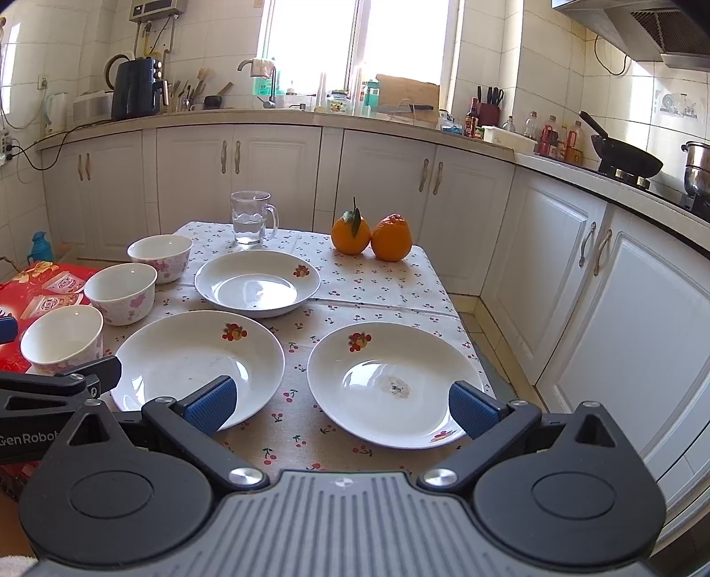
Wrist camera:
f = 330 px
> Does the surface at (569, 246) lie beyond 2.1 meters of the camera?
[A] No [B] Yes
A
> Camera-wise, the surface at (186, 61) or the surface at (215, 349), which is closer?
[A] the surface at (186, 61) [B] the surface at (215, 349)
B
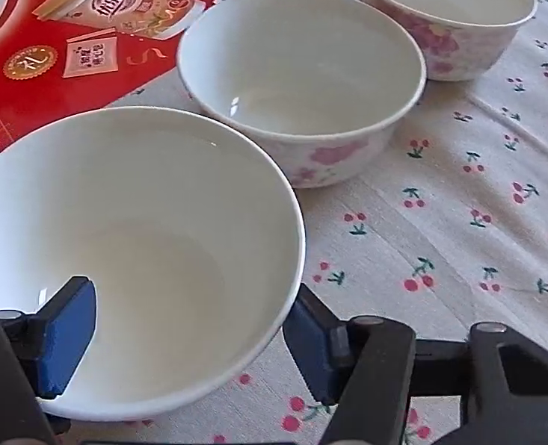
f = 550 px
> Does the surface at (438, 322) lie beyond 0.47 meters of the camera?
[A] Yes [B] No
B
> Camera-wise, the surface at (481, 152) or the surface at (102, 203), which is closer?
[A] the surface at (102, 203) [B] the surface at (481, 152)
A
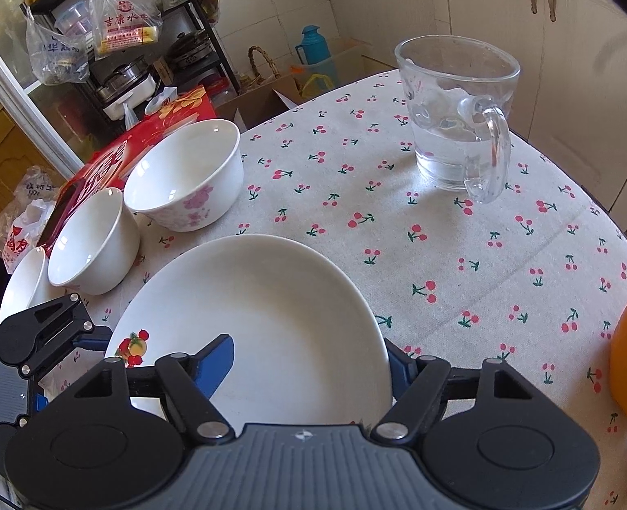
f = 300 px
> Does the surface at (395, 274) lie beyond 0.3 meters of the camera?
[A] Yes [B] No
B
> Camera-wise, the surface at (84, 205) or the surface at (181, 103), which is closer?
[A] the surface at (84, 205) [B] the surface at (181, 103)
A
